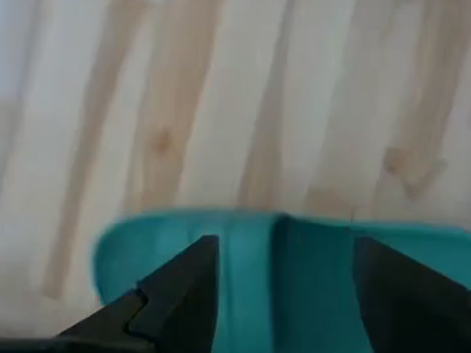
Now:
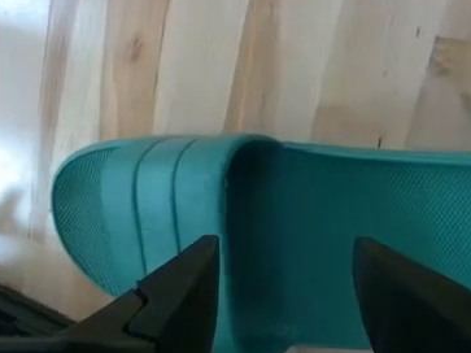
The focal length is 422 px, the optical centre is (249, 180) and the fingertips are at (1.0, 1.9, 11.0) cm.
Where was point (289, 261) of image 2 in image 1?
[301, 300]
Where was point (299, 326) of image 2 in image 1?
[307, 345]
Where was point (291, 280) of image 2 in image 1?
[302, 313]
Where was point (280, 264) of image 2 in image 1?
[294, 302]
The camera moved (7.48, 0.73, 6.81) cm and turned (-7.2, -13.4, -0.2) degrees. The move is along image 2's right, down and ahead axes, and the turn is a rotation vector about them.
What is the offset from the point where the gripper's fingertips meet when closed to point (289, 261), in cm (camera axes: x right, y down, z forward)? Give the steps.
Match in image 1: (301, 300)
Lens distortion: small
Corrected for the turn = (301, 300) rotated by (7.2, 13.4, 0.2) degrees = (403, 250)
Parallax in x = 403 - 289 = 114 px
Pixels from centre = 403 - 249 = 154 px
Depth = (focal length * move right - pixels from centre * move ahead) / parallax = (422 * 7.48 - 154 * 6.81) / 114 = (3156.56 - 1048.74) / 114 = 2107.82 / 114 = 18.5 cm
Right of the camera = (x - centre x) * depth / focal length = (289 - 249) * 18.5 / 422 = 1.8 cm
Down from the camera = (y - centre y) * depth / focal length = (261 - 180) * 18.5 / 422 = 3.6 cm
From the fingertips = (right, down, depth) - fingertips = (1.8, 3.6, 18.5) - (1.0, 1.9, 11.0) = (0.8, 1.7, 7.5) cm
Between the fingers? no
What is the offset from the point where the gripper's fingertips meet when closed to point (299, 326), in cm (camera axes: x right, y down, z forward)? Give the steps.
Match in image 1: (307, 345)
Lens distortion: small
Corrected for the turn = (307, 345) rotated by (7.2, 13.4, 0.2) degrees = (408, 295)
Parallax in x = 408 - 299 = 109 px
Pixels from centre = 408 - 249 = 159 px
Depth = (focal length * move right - pixels from centre * move ahead) / parallax = (422 * 7.48 - 159 * 6.81) / 109 = (3156.56 - 1082.79) / 109 = 2073.77 / 109 = 19.0 cm
Right of the camera = (x - centre x) * depth / focal length = (299 - 249) * 19.0 / 422 = 2.3 cm
Down from the camera = (y - centre y) * depth / focal length = (326 - 180) * 19.0 / 422 = 6.6 cm
From the fingertips = (right, down, depth) - fingertips = (2.3, 6.6, 19.0) - (1.0, 1.9, 11.0) = (1.3, 4.7, 8.0) cm
Between the fingers? no
